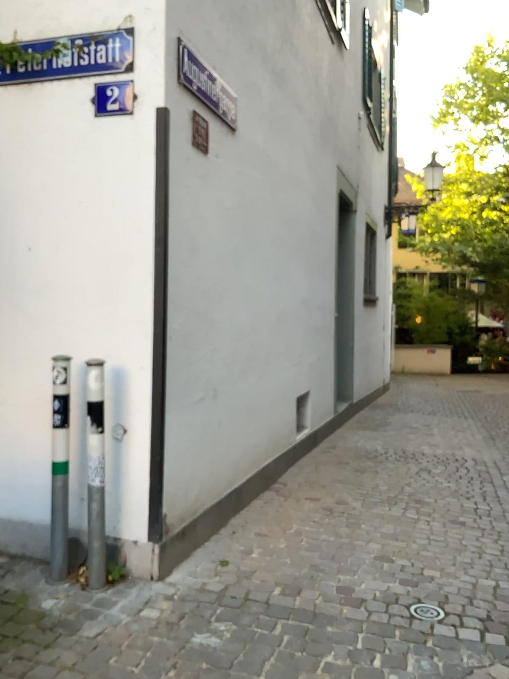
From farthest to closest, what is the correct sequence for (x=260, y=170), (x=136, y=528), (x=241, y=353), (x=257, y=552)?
(x=260, y=170)
(x=241, y=353)
(x=257, y=552)
(x=136, y=528)

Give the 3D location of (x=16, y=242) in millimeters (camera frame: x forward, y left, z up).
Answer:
(3232, 1189, 483)

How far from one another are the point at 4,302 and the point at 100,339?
579mm

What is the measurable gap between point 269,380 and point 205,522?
1473mm

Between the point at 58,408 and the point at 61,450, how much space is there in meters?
0.20

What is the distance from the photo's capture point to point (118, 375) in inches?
121

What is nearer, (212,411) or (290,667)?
(290,667)

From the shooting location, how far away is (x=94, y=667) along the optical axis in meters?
2.30

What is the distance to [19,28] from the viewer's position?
125 inches

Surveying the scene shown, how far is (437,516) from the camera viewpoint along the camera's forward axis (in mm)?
4219

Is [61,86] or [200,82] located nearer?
[61,86]

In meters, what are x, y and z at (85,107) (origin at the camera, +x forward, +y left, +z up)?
(3.09, 0.81, 1.11)

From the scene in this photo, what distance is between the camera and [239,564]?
3207 millimetres

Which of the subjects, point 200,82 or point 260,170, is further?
point 260,170

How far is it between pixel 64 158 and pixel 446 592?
2.74 meters

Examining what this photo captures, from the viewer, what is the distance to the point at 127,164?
9.94 feet

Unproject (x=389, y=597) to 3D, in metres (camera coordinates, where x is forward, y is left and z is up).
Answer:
(2.93, -0.60, -1.16)

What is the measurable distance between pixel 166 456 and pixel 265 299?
192 cm

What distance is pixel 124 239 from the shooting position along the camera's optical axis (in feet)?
9.97

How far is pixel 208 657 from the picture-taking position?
237cm

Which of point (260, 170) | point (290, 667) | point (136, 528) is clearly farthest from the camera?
point (260, 170)

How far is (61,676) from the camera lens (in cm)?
223

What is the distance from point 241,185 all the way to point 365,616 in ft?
8.62
